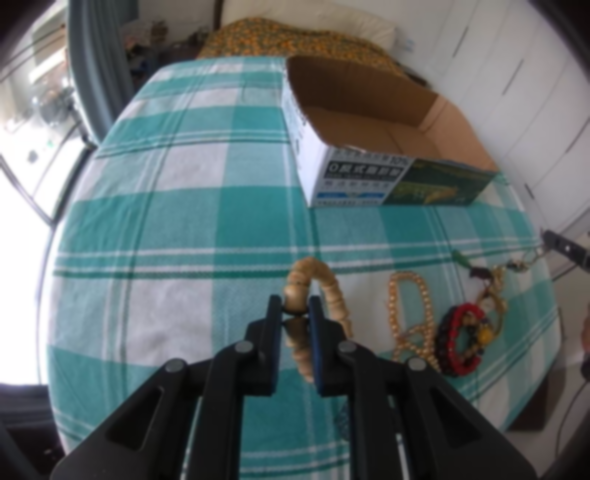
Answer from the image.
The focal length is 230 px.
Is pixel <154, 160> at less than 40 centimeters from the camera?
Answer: yes
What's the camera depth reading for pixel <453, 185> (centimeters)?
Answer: 21.8
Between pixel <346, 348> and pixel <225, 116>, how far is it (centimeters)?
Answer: 32.6
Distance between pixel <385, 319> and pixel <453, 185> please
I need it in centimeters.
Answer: 18.0
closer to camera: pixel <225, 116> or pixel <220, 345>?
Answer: pixel <220, 345>
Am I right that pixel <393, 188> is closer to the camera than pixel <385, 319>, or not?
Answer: no
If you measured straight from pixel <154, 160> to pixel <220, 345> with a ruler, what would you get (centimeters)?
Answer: 22.5
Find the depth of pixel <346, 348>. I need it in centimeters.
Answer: 7.5
